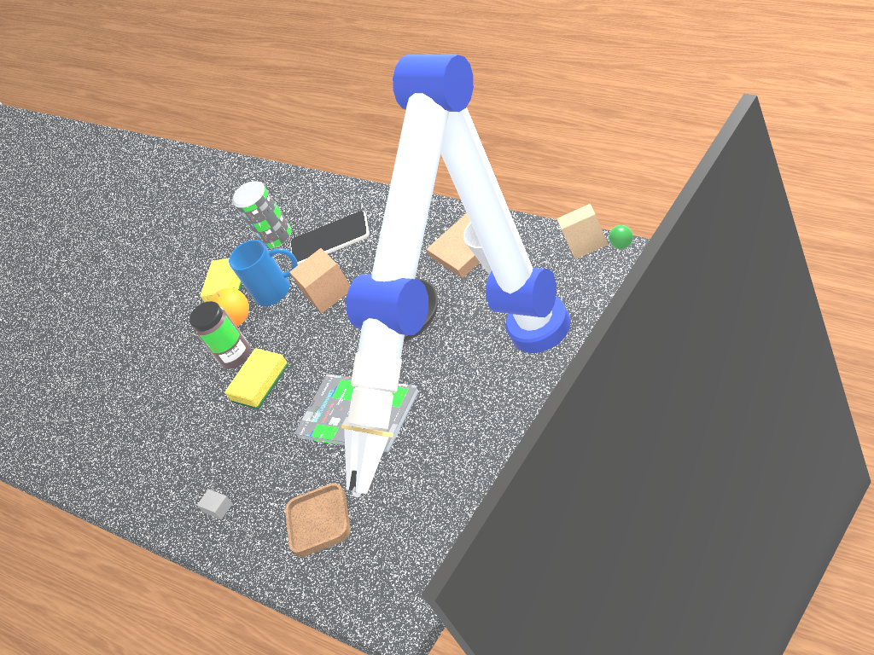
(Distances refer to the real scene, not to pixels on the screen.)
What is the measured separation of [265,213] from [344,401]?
0.466 metres

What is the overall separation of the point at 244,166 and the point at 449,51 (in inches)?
47.16

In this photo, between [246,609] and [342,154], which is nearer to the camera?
[246,609]

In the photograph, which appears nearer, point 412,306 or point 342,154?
point 412,306

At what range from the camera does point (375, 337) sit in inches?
77.05

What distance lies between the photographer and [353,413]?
197.3 centimetres

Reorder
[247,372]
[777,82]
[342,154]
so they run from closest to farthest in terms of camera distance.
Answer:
[247,372] → [777,82] → [342,154]

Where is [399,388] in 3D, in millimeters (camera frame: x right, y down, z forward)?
(-60, 99, 2373)

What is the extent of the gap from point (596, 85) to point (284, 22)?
1.177 m

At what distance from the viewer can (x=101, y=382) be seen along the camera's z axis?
8.813 ft

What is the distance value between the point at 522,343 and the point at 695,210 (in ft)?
1.552

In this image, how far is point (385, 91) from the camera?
398.0cm

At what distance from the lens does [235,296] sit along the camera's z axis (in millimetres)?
2607

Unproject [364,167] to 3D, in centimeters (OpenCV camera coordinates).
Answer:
(-19.0, -41.6, 380.1)

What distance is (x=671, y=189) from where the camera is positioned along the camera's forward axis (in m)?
3.322

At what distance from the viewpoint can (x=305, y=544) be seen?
7.378 feet

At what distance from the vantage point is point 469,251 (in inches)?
98.65
